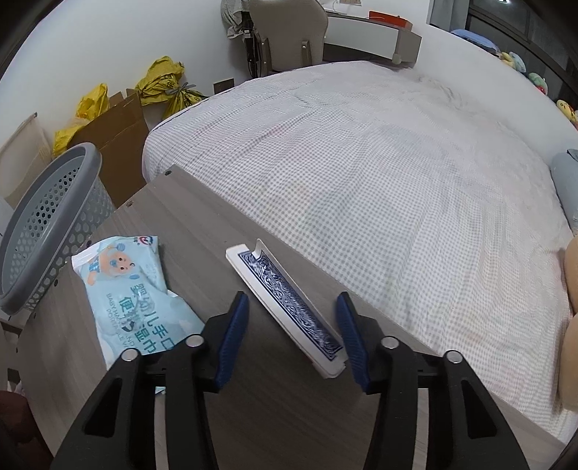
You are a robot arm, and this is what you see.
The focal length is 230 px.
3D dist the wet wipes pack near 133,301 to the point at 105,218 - 8.2 in.
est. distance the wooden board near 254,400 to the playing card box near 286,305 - 2.2 in.
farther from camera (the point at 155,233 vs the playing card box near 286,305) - The point at 155,233.
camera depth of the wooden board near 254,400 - 3.6 in.
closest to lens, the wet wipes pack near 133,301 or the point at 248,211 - The wet wipes pack near 133,301.
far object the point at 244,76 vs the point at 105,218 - The point at 244,76.
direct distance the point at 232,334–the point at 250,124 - 16.7 in.
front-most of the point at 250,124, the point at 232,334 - The point at 232,334.
